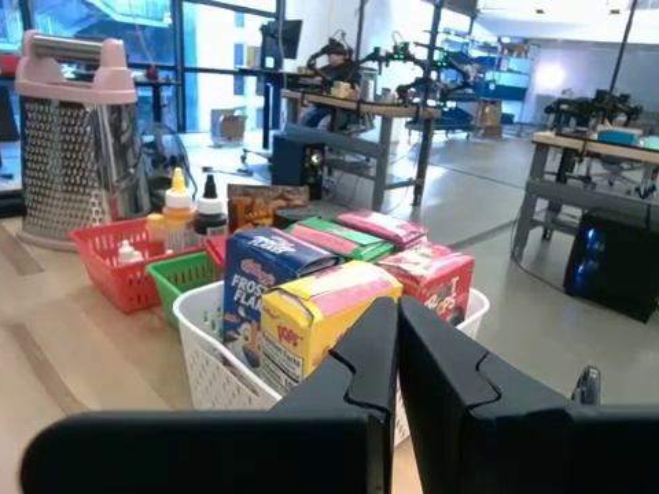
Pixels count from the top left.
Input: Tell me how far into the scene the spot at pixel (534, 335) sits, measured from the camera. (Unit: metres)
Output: 1.634
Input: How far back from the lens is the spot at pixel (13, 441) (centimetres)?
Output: 29.2
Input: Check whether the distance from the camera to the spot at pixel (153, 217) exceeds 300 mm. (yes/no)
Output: yes
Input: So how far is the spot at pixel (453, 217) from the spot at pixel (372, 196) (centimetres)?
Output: 54.1
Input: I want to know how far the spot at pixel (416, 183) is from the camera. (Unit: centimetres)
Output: 272.8
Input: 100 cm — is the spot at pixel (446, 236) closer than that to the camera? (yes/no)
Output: no
